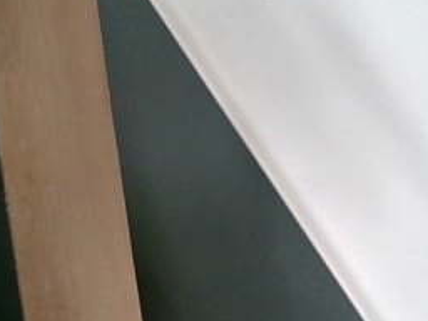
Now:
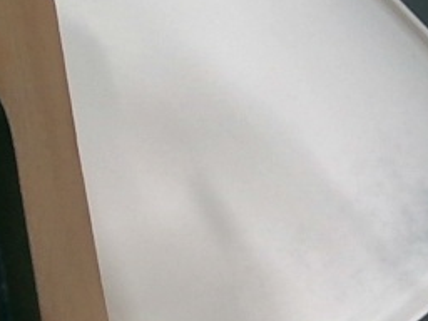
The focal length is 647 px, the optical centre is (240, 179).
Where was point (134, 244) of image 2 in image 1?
[355, 152]
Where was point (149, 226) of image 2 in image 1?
[375, 133]
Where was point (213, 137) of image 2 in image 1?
out of view
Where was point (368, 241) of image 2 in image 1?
out of view
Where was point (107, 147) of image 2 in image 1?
[328, 38]
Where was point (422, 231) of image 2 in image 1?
out of view
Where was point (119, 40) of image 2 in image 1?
out of view
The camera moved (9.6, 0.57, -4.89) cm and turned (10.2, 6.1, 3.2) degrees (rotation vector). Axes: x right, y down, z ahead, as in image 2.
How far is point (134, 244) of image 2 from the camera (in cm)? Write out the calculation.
Match in image 1: (355, 152)
Lens distortion: small
With the camera's turn undone = (355, 152) rotated by (-10.2, -6.1, -3.2) degrees = (287, 263)
Disparity in x = 287 − 134 = 153 px
Pixels from centre = 287 − 240 = 47 px
Depth = (focal length × move right − pixels from centre × move ahead) / disparity = (647 × 9.6 − 47 × (-4.89)) / 153 = (6211.2 − (-229.83)) / 153 = 6441.03 / 153 = 42.1 cm
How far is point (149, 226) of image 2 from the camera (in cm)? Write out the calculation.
Match in image 1: (375, 133)
Lens distortion: small
With the camera's turn undone = (375, 133) rotated by (-10.2, -6.1, -3.2) degrees = (305, 243)
Disparity in x = 305 − 149 = 156 px
Pixels from centre = 305 − 240 = 65 px
Depth = (focal length × move right − pixels from centre × move ahead) / disparity = (647 × 9.6 − 65 × (-4.89)) / 156 = (6211.2 − (-317.85)) / 156 = 6529.05 / 156 = 41.9 cm
